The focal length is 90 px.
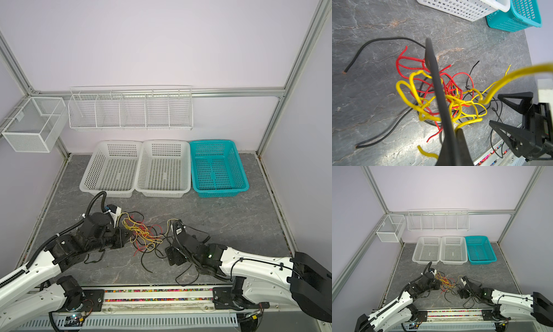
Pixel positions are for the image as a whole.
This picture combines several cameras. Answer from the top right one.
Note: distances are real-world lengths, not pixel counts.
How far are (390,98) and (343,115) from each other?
6.4 cm

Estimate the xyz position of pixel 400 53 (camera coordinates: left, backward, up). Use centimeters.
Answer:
(8.9, -20.9, 5.9)

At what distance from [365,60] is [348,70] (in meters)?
0.028

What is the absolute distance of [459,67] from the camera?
26.9 centimetres

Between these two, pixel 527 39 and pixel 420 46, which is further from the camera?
pixel 527 39

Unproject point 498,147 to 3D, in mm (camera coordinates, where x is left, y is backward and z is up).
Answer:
(-193, -304, -208)

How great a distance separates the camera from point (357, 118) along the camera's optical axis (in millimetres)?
171

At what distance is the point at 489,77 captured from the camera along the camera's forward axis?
31.9 cm

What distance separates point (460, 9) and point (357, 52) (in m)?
0.243

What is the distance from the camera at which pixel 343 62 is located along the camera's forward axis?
17.2 cm

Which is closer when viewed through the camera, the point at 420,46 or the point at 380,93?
the point at 380,93

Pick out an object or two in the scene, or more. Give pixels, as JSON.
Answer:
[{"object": "yellow cable", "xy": [467, 122]}]

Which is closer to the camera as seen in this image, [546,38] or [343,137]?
[343,137]

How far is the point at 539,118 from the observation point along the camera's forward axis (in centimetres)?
16.7

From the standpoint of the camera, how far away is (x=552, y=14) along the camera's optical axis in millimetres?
431

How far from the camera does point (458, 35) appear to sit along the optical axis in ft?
0.924

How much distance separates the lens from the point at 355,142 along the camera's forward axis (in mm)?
166

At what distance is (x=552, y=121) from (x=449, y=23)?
12.67 inches
